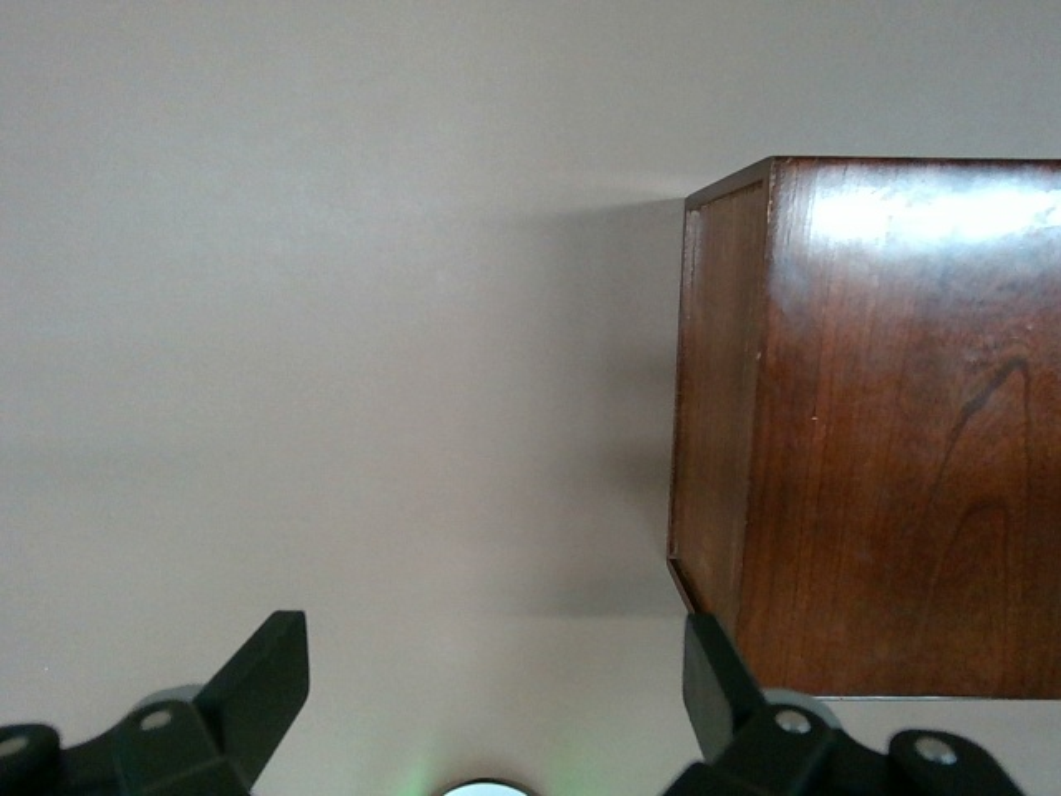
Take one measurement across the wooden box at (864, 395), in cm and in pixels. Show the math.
Physical size ≈ 33.9 cm
Edge pixels: (864, 160), (864, 694)
Size in the image = 694 − 160 = 534 px
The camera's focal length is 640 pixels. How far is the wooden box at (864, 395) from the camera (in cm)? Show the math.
Distance = focal length × physical size ÷ size in the image = 640 × 33.9 ÷ 534 = 40.6 cm
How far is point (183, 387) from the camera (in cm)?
60.0
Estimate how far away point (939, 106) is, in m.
0.554
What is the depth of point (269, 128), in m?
0.555
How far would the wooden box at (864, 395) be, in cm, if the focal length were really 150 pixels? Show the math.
Distance = focal length × physical size ÷ size in the image = 150 × 33.9 ÷ 534 = 9.5 cm
